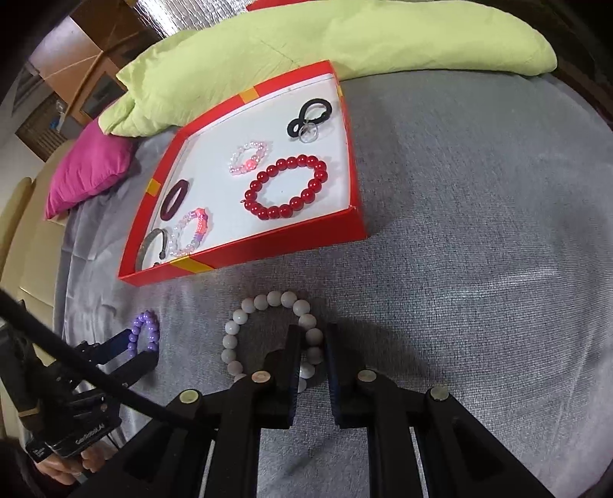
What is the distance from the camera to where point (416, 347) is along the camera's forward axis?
10.4 centimetres

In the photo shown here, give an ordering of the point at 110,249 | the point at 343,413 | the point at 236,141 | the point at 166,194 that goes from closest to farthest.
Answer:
the point at 343,413 → the point at 236,141 → the point at 166,194 → the point at 110,249

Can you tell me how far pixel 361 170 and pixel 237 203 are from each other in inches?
4.13

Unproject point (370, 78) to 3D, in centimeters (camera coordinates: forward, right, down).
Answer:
(21.7, 7.6, -24.2)

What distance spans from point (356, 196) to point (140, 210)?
0.919ft

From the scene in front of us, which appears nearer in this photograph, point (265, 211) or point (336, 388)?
point (336, 388)

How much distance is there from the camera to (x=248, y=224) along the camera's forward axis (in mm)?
173

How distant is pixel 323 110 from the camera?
7.80 inches

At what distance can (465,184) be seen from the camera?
0.125 meters

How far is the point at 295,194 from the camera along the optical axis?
6.41 inches

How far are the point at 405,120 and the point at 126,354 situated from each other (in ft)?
1.197

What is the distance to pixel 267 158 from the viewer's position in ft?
0.645

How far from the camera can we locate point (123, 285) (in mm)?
236

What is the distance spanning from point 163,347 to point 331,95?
0.990 feet

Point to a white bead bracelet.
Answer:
[273,333]

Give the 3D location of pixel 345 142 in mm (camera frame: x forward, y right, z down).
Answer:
(168, 28, -102)

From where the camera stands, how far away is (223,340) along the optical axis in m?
0.139
